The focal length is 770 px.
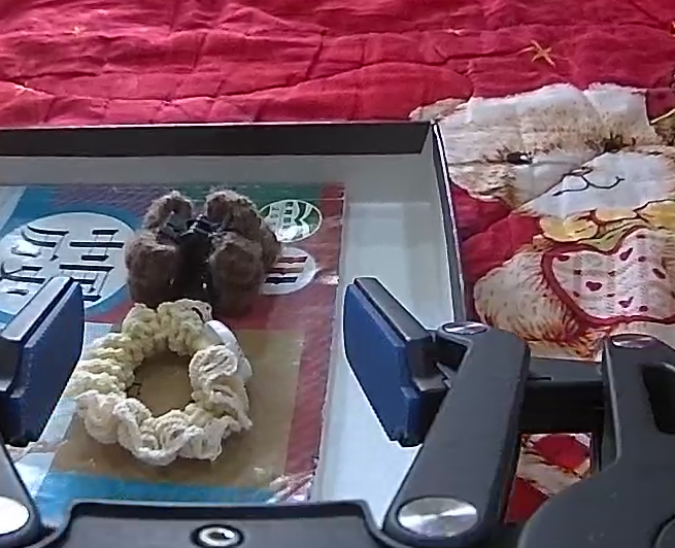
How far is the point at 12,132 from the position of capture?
34.7 centimetres

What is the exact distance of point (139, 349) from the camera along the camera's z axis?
257 millimetres

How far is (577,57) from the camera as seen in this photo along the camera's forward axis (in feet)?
1.518

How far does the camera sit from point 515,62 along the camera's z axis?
0.462m

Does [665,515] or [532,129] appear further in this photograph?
[532,129]

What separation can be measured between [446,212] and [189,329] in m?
0.104

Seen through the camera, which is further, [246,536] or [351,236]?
[351,236]

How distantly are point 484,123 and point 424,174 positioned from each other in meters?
0.092

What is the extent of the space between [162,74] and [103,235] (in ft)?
0.628

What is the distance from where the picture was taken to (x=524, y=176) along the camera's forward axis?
0.362m

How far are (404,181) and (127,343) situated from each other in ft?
0.478

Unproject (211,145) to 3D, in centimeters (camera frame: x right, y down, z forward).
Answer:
(-5.7, -5.9, 34.5)

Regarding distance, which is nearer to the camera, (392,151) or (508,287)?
(508,287)

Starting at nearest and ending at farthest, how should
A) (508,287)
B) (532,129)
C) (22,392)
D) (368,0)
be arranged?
(22,392) → (508,287) → (532,129) → (368,0)

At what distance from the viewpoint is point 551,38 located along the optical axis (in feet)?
1.601

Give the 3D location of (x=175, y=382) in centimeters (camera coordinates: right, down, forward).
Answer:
(-5.4, 3.9, 26.1)

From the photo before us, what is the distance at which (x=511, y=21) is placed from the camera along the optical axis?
0.519m

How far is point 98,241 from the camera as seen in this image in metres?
0.326

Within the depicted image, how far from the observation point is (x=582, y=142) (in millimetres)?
384

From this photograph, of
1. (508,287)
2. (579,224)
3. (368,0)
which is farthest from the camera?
(368,0)

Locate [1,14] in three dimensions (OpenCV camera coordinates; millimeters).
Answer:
(-291, -220, 594)

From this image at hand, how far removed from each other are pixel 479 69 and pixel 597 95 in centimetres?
8.1

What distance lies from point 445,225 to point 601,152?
0.458ft
